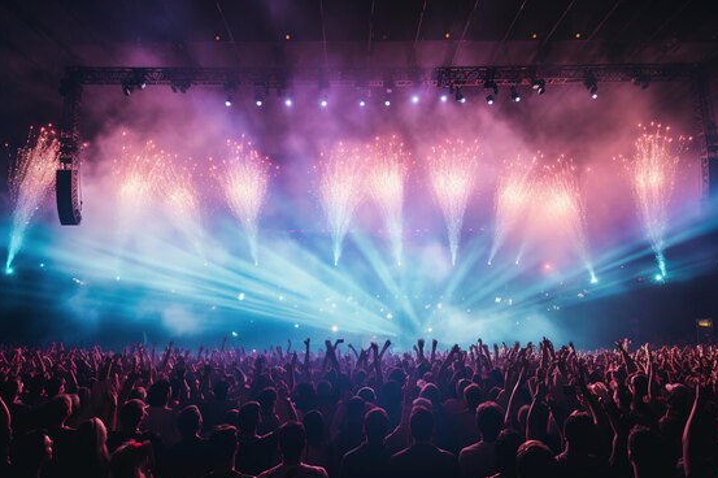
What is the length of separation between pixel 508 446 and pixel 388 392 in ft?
7.49

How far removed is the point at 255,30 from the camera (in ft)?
36.3

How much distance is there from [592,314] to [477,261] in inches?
247

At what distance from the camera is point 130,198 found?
18060 millimetres

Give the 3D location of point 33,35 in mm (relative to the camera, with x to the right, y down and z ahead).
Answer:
(-8691, -5420, 11495)

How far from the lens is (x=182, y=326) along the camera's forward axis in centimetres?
2005

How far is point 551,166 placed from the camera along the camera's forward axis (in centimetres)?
1941

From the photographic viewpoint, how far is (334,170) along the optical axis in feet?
64.9

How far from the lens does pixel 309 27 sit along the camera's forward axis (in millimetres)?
10882

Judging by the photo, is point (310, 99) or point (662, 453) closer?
point (662, 453)

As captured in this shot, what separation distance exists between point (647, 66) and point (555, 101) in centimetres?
327

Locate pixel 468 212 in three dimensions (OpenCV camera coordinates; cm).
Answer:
(558, -136, 2192)

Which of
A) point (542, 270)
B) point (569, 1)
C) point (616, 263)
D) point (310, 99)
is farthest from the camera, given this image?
point (542, 270)

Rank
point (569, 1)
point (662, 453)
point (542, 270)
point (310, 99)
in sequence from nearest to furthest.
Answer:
point (662, 453), point (569, 1), point (310, 99), point (542, 270)

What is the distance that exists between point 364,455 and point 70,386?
487 centimetres

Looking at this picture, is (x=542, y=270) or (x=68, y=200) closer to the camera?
(x=68, y=200)

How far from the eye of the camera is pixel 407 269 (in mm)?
24489

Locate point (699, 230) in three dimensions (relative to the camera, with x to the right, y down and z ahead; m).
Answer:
(12.37, -0.30, 15.55)

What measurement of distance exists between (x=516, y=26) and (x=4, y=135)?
52.5 feet

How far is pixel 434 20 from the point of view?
34.7 feet

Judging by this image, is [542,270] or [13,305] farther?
[542,270]

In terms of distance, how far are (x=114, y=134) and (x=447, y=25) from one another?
12.2 meters

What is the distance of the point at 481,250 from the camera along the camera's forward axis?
23.7 metres
